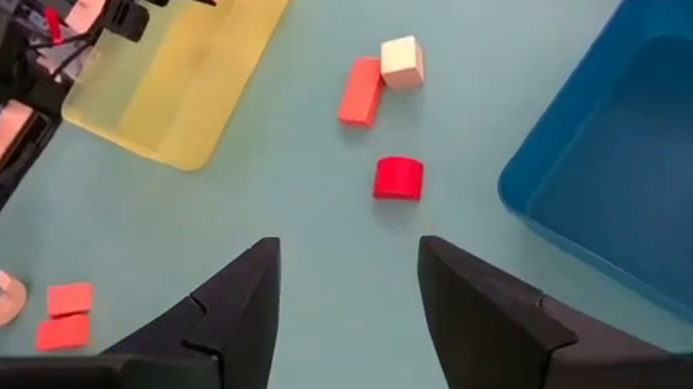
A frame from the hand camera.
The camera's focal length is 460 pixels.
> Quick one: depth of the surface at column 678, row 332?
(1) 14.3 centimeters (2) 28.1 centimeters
(2)
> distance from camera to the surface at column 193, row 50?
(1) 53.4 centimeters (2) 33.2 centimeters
(1)
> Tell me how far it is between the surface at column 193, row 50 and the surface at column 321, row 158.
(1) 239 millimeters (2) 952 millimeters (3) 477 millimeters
(1)
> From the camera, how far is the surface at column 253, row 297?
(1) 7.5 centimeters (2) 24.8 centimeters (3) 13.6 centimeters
(1)
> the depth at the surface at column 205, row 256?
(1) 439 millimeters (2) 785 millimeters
(1)
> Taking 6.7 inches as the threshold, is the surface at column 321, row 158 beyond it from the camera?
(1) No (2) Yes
(2)
